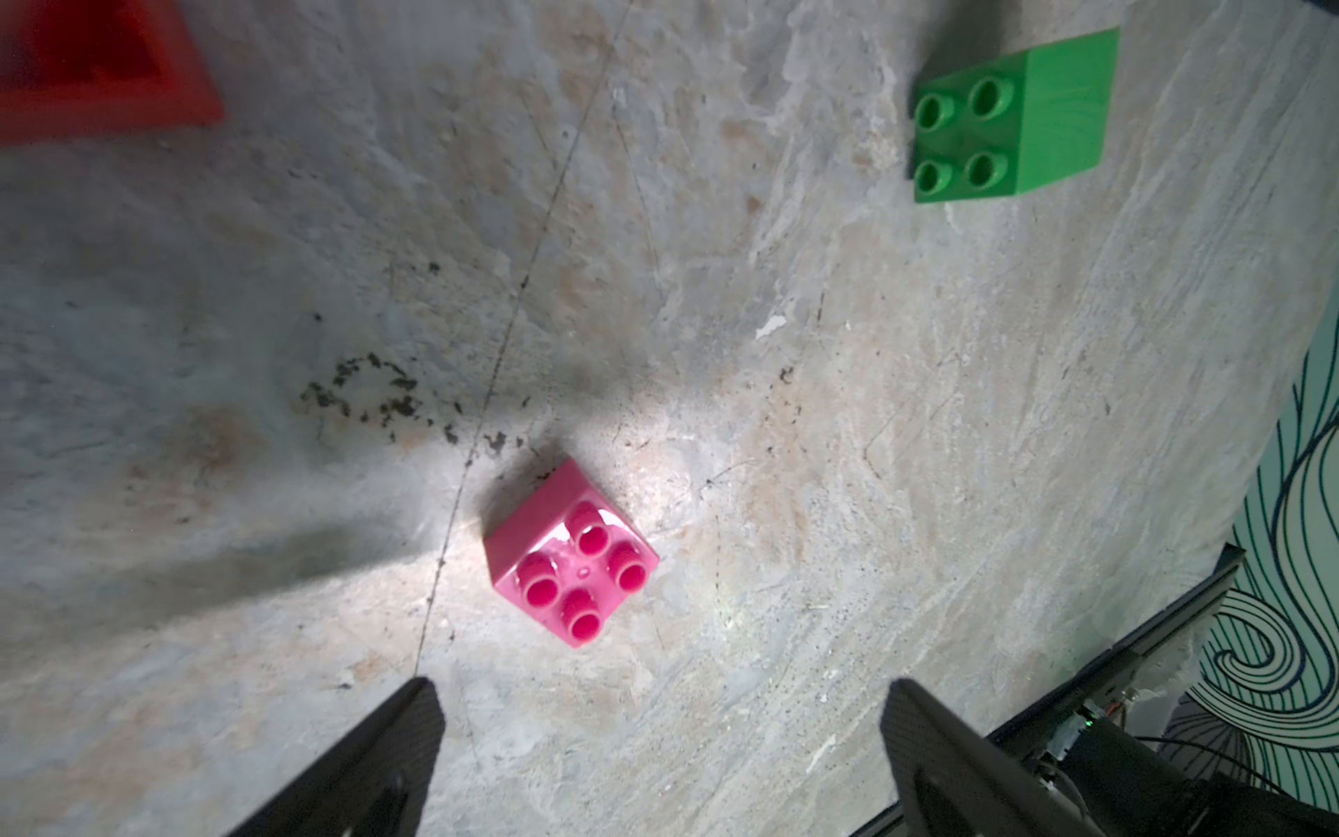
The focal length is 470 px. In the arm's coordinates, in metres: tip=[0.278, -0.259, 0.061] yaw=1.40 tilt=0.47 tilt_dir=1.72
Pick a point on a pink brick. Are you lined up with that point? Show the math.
Pink brick: at (569, 556)
Spot straight below the gripper: (608, 595)
Error right in the picture ≈ -0.008 m
Error up in the picture ≈ 0.013 m
Picture right, in the arm's axes = (cos(yaw), sin(yaw)) = (cos(1.40), sin(1.40)) = (0.170, 0.985)
Picture up, in the arm's axes = (-sin(yaw), cos(yaw)) = (-0.985, 0.170)
Move = error right × picture right + error up × picture up = -0.008 × (0.170, 0.985) + 0.013 × (-0.985, 0.170) = (-0.014, -0.006) m
Goal = tip + move = (0.278, -0.259) + (-0.014, -0.006) = (0.264, -0.265) m
Distance to move = √((-0.014)² + (-0.006)²) = 0.015 m
Lined up (within 0.02 m)? 0.015 < 0.02, so yes
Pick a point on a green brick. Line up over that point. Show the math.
Green brick: at (1011, 120)
Spot straight below the gripper: (608, 595)
Error right in the picture ≈ 0.114 m
Error up in the picture ≈ 0.111 m
Picture right, in the arm's axes = (cos(yaw), sin(yaw)) = (cos(1.40), sin(1.40)) = (0.170, 0.985)
Picture up, in the arm's axes = (-sin(yaw), cos(yaw)) = (-0.985, 0.170)
Move = error right × picture right + error up × picture up = 0.114 × (0.170, 0.985) + 0.111 × (-0.985, 0.170) = (-0.090, 0.131) m
Goal = tip + move = (0.278, -0.259) + (-0.090, 0.131) = (0.188, -0.128) m
Distance to move = √((-0.090)² + 0.131²) = 0.159 m
Lined up before moving (within 0.02 m)? 0.159 ≥ 0.02, so no
